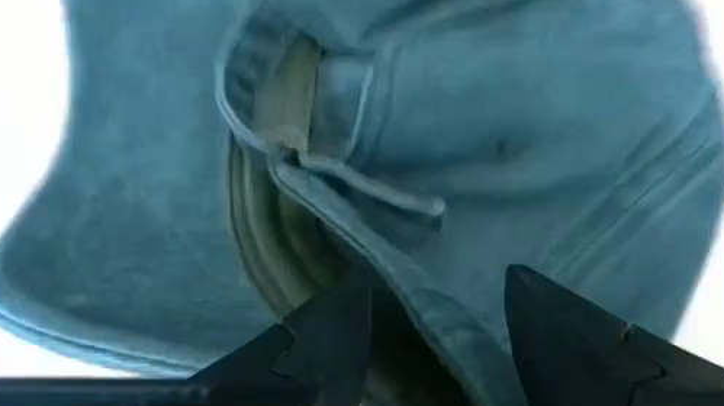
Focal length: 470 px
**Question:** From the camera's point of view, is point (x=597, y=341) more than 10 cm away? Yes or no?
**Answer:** No.

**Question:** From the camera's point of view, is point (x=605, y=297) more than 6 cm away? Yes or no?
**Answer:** Yes.

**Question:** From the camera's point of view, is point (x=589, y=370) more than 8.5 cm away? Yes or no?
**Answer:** No.

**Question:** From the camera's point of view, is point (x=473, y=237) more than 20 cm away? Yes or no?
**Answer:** No.

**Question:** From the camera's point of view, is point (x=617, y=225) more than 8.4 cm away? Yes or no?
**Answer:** Yes.

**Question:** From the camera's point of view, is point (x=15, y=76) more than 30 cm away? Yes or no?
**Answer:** No.

